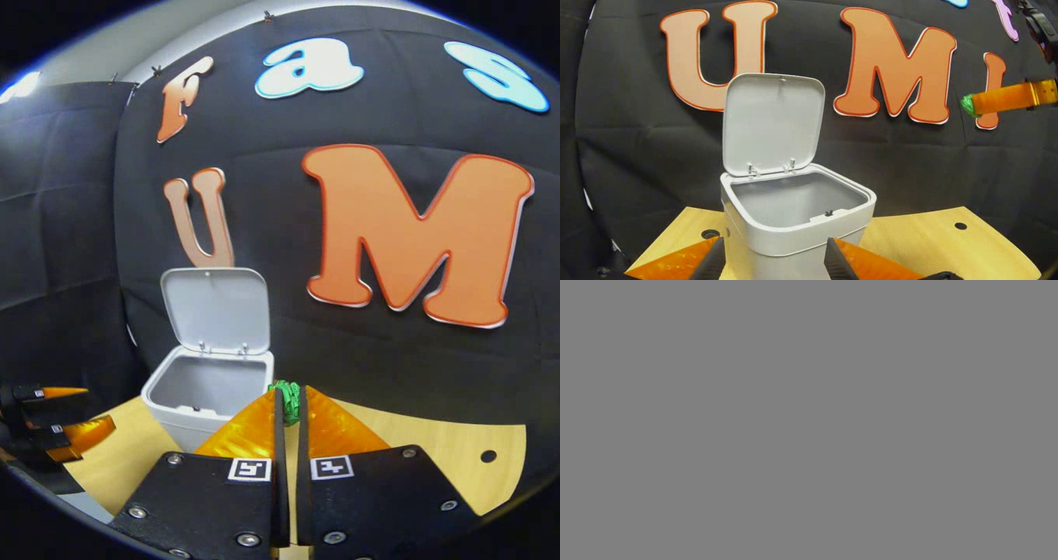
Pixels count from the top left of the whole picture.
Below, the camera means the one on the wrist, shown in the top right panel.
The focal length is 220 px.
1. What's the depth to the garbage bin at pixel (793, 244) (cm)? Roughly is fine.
Around 26 centimeters
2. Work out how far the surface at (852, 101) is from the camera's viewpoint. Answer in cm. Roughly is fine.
Around 58 centimeters
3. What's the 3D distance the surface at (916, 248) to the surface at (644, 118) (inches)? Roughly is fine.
Around 39 inches
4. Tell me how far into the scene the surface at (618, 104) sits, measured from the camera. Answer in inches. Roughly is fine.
Around 19 inches
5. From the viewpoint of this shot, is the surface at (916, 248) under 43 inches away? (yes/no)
Yes
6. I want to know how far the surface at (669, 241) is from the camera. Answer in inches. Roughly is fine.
Around 21 inches
